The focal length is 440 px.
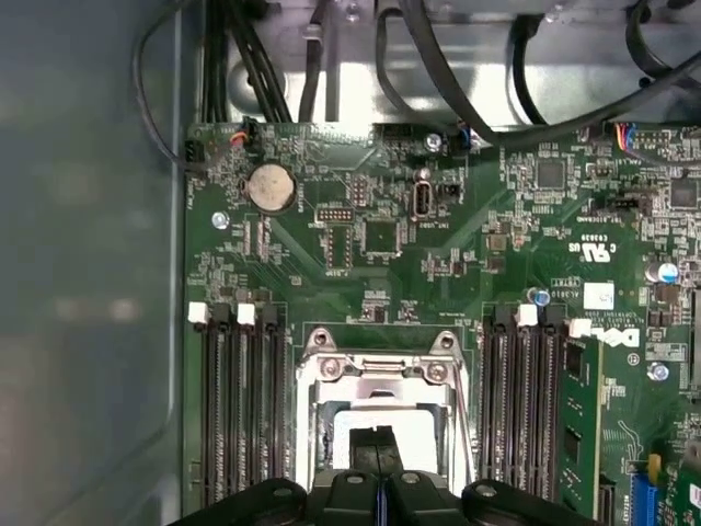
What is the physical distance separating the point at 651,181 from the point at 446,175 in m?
0.089

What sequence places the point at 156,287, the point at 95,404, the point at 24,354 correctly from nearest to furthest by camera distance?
the point at 24,354
the point at 95,404
the point at 156,287

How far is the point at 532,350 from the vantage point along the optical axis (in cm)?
18.6

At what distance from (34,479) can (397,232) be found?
14.9 cm

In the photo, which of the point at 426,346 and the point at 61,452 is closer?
the point at 61,452

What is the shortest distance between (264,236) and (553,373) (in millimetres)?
139

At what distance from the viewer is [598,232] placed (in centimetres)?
19.0

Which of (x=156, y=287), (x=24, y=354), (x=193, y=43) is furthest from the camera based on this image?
(x=193, y=43)

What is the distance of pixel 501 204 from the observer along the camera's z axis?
19.1 centimetres

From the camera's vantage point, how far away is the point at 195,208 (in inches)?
7.74

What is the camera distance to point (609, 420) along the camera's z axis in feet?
0.624

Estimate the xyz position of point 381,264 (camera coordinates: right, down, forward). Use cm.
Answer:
(1.5, -0.1, 19.3)

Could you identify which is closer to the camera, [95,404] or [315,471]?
[95,404]

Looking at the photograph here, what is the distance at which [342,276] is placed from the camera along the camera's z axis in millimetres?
194

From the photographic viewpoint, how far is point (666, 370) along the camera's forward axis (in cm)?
18.6

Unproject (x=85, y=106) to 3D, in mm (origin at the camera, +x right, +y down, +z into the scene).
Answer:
(-79, -48, 129)

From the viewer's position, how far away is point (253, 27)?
0.694 feet

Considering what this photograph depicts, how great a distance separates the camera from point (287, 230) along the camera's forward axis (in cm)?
19.5

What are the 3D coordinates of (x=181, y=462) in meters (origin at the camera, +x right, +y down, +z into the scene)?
(-0.077, 0.090, 0.198)

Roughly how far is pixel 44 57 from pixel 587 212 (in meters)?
0.202

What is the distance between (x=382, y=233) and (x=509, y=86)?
0.307 feet

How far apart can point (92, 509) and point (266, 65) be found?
18.9cm

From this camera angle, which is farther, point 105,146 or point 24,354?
point 105,146
